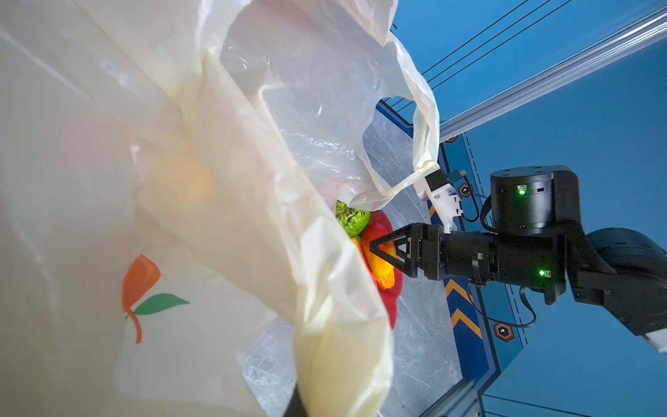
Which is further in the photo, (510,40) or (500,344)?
(500,344)

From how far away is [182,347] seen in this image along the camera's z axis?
0.752ft

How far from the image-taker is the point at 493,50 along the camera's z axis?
0.584 meters

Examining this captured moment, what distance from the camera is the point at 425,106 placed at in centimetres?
21.5

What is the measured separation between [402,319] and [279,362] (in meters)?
0.313

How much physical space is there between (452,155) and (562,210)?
65.7cm

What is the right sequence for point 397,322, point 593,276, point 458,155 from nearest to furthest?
point 593,276
point 397,322
point 458,155

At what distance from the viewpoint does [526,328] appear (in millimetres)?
609

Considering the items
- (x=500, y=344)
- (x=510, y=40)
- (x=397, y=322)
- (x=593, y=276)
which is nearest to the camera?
(x=593, y=276)

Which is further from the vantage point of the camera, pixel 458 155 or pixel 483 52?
pixel 458 155

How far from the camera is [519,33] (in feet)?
1.790

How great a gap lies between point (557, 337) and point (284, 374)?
0.682 metres

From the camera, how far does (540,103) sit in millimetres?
671

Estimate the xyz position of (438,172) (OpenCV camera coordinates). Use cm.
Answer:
(15.9, -4.3, 32.6)

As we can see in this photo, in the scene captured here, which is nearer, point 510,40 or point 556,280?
point 556,280

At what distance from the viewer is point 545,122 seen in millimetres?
656

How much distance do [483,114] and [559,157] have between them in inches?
9.18

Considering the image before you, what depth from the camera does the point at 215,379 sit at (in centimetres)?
24.3

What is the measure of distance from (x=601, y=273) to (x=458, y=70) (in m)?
0.594

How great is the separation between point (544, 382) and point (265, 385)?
70.3 cm

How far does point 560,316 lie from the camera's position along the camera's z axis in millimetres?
570

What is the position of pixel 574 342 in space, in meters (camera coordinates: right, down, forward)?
(0.584, 0.300, 0.546)

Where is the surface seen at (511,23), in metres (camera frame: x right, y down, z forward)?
(0.421, -0.381, 0.525)
